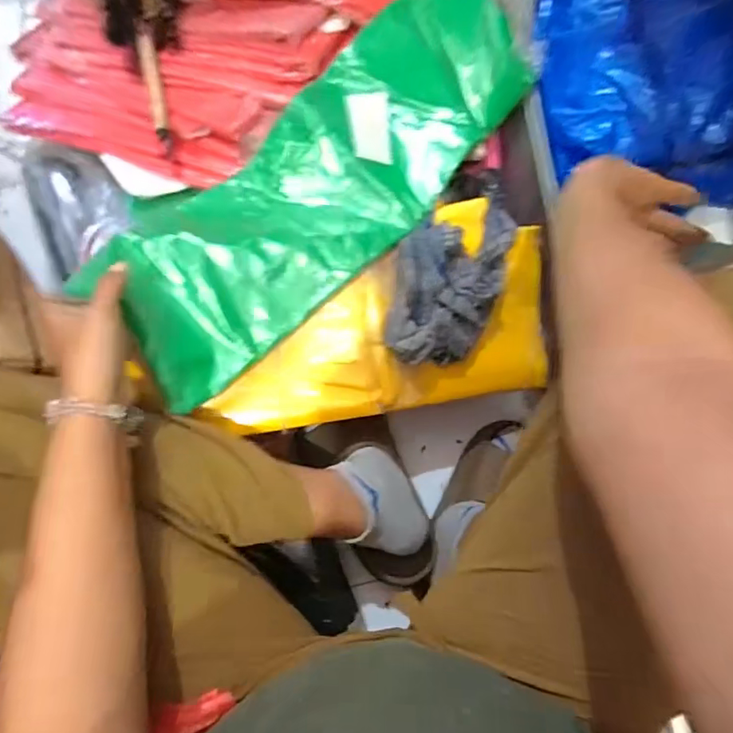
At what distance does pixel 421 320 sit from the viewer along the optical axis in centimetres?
52.2

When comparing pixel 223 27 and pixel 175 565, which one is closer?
pixel 175 565

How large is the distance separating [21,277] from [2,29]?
390 mm

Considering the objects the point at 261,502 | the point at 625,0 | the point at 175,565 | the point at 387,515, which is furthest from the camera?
the point at 625,0

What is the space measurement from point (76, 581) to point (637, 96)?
634 mm

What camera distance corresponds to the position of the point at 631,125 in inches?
21.64

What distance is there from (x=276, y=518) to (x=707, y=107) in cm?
55.7

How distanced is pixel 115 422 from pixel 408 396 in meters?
0.29

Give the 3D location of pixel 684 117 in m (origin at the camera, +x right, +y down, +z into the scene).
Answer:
(0.302, -0.233, 0.540)

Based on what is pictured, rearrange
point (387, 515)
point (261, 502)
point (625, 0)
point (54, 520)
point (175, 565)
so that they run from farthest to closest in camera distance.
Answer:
point (625, 0)
point (387, 515)
point (261, 502)
point (175, 565)
point (54, 520)

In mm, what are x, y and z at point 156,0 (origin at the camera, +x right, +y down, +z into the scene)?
(-203, -347, 555)

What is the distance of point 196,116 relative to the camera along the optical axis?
55.8cm

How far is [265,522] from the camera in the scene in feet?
1.49

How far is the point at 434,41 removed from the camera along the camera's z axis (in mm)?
629

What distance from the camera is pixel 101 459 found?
1.109 ft

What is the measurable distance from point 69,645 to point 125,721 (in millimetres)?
52

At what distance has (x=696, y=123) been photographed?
1.765ft

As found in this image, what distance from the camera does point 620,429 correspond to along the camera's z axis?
238mm

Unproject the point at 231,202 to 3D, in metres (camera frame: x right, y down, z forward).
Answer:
(-0.130, -0.153, 0.530)

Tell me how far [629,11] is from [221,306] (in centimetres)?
49.4

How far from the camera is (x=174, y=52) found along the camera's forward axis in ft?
1.89

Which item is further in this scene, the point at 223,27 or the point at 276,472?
the point at 223,27

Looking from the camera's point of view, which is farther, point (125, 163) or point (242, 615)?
point (125, 163)
